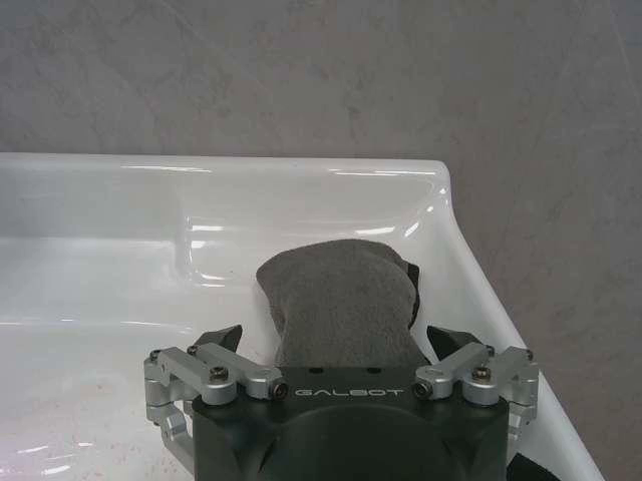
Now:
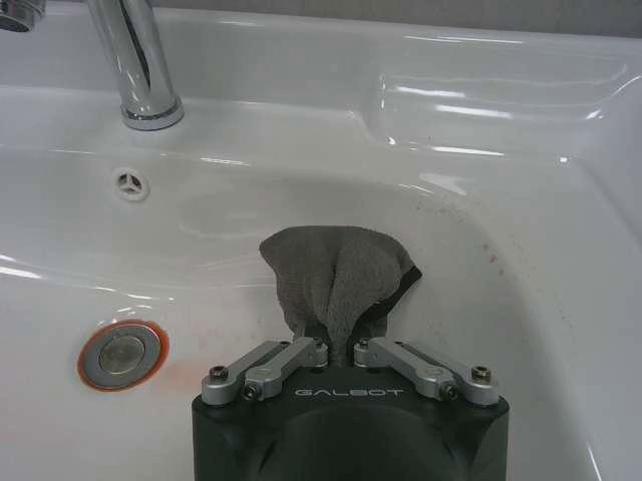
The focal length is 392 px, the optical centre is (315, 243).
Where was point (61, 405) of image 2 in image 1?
out of view
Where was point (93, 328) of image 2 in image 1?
out of view
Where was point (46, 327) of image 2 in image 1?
out of view
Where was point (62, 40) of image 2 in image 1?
out of view
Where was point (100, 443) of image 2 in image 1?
out of view
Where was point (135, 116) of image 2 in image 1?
out of view
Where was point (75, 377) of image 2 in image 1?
out of view
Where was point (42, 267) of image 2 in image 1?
out of view
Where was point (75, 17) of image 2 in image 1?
out of view
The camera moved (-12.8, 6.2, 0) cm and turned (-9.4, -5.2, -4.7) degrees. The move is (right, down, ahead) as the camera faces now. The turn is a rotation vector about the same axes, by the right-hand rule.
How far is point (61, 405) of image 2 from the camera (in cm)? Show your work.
In image 1: out of view, so can't triangulate
Depth ≈ 27.7 cm
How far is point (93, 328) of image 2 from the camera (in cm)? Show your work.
In image 1: out of view, so can't triangulate
Depth ≈ 31.6 cm
